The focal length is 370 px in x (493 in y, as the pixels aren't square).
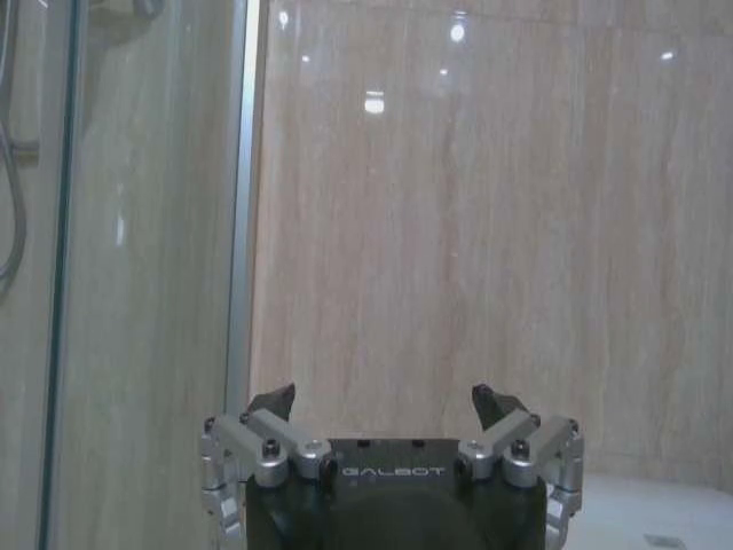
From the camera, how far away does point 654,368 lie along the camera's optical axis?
0.67 m

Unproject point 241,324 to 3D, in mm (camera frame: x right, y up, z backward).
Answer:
(-227, -58, -655)

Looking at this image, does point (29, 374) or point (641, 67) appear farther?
point (641, 67)

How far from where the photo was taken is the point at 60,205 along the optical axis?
0.29 m

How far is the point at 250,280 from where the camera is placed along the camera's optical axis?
2.195 feet

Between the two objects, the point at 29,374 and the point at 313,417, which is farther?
the point at 313,417

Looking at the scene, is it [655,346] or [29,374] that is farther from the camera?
[655,346]

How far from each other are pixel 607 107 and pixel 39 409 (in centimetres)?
86.4

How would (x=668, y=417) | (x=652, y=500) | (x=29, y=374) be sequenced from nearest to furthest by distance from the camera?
(x=29, y=374) → (x=652, y=500) → (x=668, y=417)

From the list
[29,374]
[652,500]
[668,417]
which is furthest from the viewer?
[668,417]

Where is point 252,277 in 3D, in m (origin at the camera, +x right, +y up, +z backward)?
(-0.213, 0.004, -0.677)

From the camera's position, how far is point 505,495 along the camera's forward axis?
12.3cm

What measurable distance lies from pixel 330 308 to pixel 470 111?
0.38 meters

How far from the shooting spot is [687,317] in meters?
0.67

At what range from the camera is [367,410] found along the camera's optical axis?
0.67 metres

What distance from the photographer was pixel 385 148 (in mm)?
692

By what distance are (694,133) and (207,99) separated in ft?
2.82

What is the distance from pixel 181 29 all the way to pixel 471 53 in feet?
1.64

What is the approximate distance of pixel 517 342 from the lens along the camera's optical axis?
26.70 inches

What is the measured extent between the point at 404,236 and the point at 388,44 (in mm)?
281

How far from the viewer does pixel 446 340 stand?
680 millimetres

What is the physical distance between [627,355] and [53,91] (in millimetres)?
843

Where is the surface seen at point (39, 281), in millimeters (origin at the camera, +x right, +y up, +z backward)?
(-257, 0, -288)
